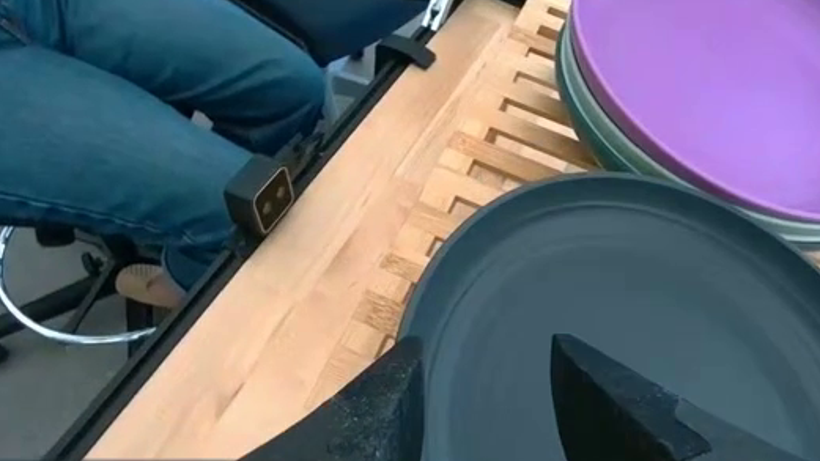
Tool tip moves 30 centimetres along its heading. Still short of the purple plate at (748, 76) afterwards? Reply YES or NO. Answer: NO
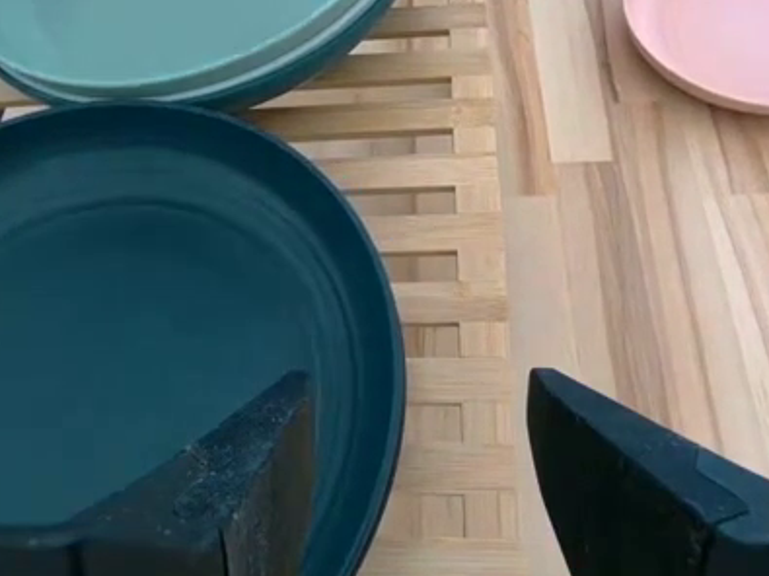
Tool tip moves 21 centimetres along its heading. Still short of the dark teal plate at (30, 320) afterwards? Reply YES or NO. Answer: NO
